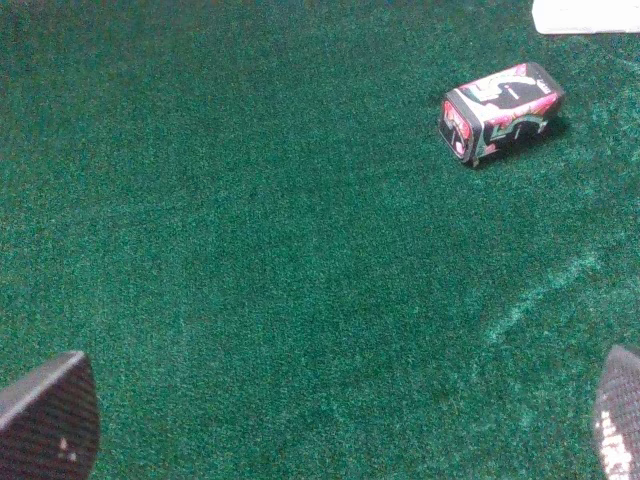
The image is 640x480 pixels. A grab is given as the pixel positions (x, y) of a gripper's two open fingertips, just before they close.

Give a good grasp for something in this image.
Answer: [[438, 94], [528, 162]]

